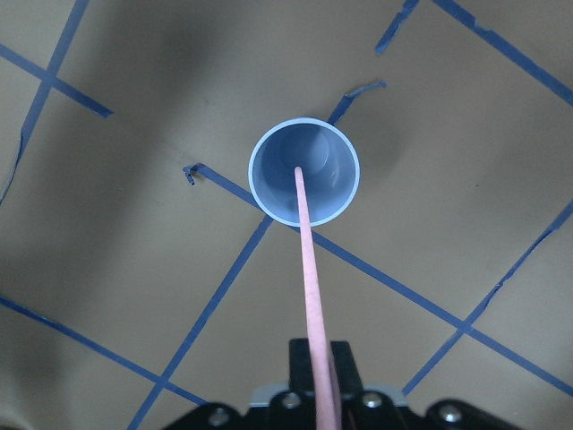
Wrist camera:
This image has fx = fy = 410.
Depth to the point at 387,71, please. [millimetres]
around 371 millimetres
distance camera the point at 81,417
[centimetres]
around 50.0 centimetres
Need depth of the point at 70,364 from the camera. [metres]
around 0.476 metres
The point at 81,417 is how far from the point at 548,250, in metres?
around 0.565 metres
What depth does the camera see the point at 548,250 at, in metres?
around 0.423 metres
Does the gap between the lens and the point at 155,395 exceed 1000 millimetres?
no
